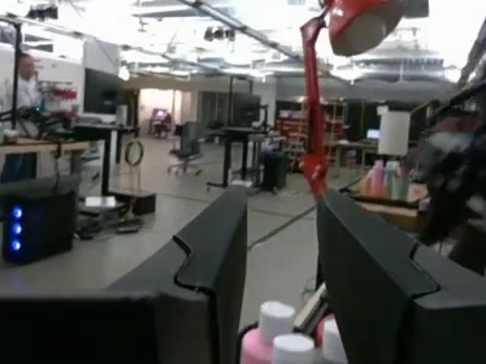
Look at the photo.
How far apart are the jaw tips and the pink bottle at (277, 313)? Use m. Reply in plain English.
About 0.243m from the pink bottle at (277, 313).
